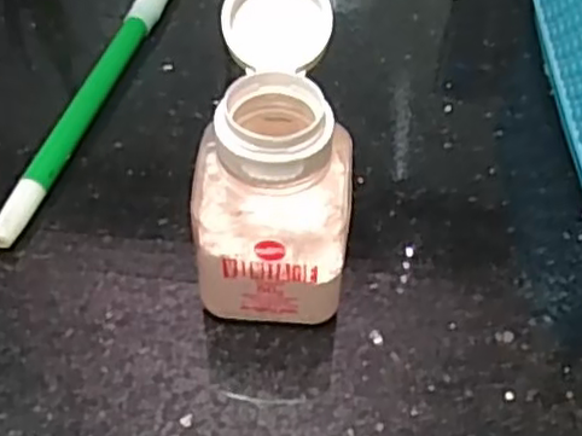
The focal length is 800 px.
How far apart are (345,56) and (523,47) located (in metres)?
0.070

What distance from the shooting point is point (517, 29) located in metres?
0.325

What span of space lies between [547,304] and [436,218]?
1.76 inches

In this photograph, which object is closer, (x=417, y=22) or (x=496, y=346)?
(x=496, y=346)

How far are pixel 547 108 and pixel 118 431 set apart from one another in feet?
0.621

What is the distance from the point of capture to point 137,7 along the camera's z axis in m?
0.314

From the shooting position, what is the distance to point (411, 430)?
0.708 ft

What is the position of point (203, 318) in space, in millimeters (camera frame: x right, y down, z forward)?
(-26, 30, 236)

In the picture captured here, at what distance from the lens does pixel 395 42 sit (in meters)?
0.319

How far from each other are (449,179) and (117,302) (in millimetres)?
118

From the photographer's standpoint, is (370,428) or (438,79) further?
(438,79)

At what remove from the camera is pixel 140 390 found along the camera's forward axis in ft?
0.726

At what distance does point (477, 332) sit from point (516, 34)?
0.142 metres

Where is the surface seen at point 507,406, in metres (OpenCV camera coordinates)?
(0.060, 0.052, 0.221)

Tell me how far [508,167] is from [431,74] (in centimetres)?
5.2

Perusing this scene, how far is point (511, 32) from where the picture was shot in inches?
12.74

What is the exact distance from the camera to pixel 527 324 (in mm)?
238

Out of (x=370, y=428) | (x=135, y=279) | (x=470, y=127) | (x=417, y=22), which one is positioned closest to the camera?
(x=370, y=428)

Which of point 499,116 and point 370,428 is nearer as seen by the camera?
point 370,428

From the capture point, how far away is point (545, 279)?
0.248 metres

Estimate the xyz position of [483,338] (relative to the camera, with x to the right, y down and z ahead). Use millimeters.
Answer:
(56, 35, 235)

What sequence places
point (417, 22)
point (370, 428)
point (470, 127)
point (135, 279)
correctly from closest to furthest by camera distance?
point (370, 428), point (135, 279), point (470, 127), point (417, 22)

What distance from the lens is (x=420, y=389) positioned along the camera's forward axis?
0.224 meters
